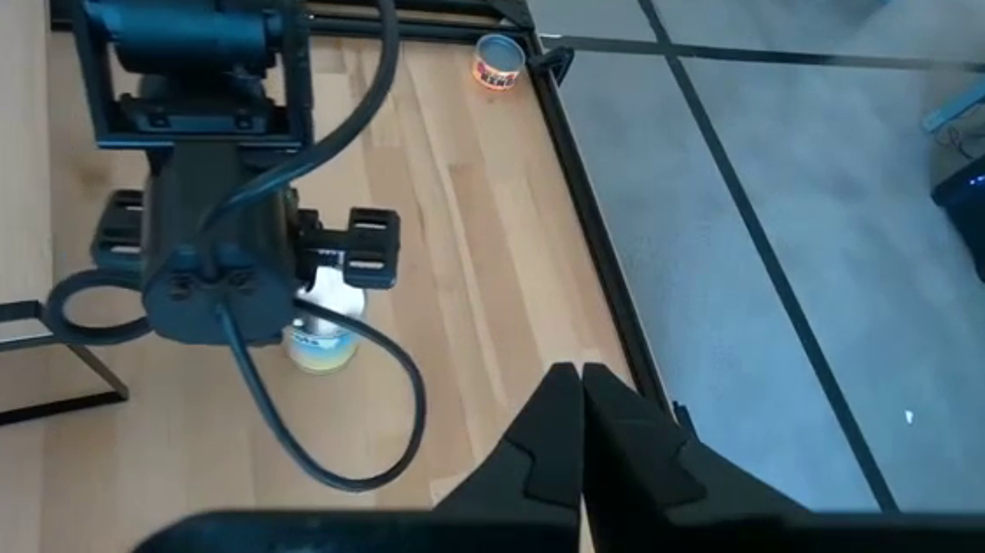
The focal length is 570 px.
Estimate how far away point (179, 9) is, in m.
0.213
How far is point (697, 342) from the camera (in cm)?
173.9
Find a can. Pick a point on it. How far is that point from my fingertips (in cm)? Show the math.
Where the fingertips would meet: pixel (571, 386), depth: about 10.9 cm
Can: pixel (501, 58), depth: about 72.3 cm
Forward = object depth - fingertip depth = 72.3 - 10.9 = 61.4 cm
Right of the fingertips: about -3.0 cm
Down from the fingertips: about -31.3 cm
Distance = sqrt(forward^2 + right^2 + down^2) = sqrt(61.4^2 + (-3.0)^2 + (-31.3)^2) = 69.0 cm
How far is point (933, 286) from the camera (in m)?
2.253
